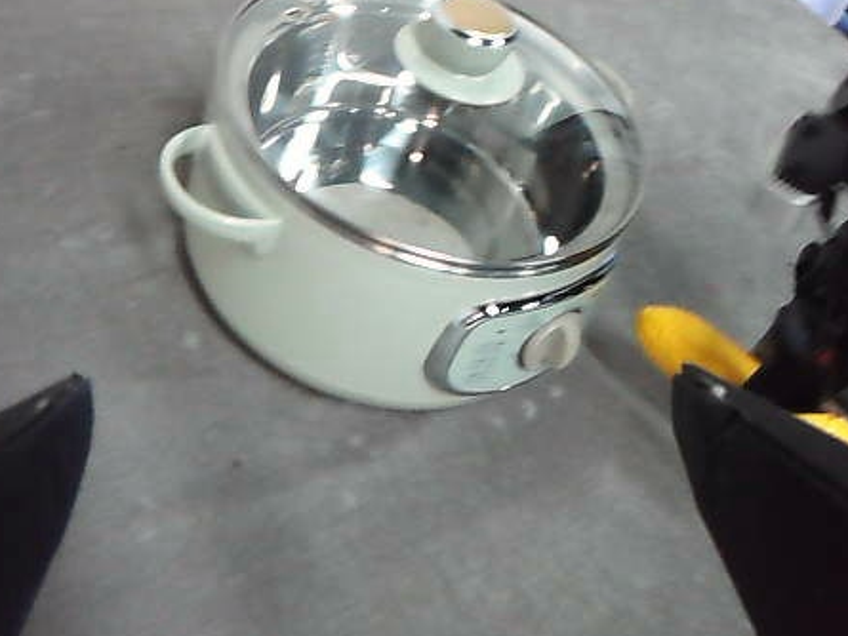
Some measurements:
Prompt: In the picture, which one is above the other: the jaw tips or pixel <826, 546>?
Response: the jaw tips

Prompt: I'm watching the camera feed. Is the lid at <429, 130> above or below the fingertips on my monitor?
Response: above

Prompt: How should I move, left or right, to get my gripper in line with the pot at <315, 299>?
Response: left

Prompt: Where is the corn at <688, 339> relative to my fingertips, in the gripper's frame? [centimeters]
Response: right 17.5 centimeters, down 16.4 centimeters, forward 32.8 centimeters

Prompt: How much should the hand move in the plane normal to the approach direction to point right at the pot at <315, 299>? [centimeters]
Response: left 3.3 centimeters, down 10.8 centimeters

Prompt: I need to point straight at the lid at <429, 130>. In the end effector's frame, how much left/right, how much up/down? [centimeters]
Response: right 3.0 centimeters, down 6.7 centimeters

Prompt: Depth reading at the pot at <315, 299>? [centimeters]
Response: 41.5 centimeters

